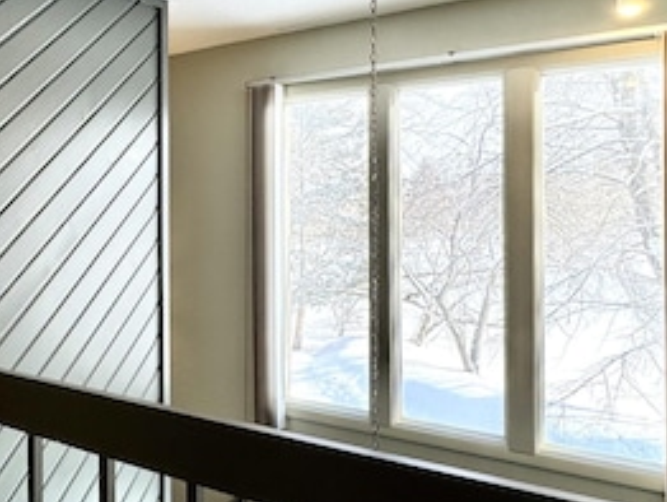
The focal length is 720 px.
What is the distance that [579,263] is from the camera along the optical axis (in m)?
3.91

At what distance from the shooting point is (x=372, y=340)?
4274 mm

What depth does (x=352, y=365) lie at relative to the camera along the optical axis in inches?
177

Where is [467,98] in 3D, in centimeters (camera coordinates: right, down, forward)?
(66, -82, 410)

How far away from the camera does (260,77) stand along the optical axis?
178 inches

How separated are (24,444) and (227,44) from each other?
2.92 meters

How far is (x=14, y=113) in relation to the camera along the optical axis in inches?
103

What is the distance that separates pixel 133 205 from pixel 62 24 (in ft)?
3.09

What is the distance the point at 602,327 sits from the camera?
3891mm

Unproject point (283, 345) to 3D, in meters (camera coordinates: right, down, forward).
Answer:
(-0.35, 0.58, 4.59)

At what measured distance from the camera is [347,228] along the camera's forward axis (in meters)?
4.45

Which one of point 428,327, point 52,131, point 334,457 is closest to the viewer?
point 334,457

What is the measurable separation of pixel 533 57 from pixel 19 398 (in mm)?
3106

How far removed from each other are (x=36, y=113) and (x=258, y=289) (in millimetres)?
2047

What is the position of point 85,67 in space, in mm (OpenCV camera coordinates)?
(-1108, -824, 3039)

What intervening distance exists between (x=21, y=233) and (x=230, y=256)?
2079mm

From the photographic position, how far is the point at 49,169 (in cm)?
284

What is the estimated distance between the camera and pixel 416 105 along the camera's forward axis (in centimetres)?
422

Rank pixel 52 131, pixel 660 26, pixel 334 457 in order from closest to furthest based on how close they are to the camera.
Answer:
pixel 334 457, pixel 52 131, pixel 660 26

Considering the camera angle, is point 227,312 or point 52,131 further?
point 227,312

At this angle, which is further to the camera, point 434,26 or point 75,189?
point 434,26

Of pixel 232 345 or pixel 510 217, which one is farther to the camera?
pixel 232 345

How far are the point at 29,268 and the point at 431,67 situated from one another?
245 centimetres
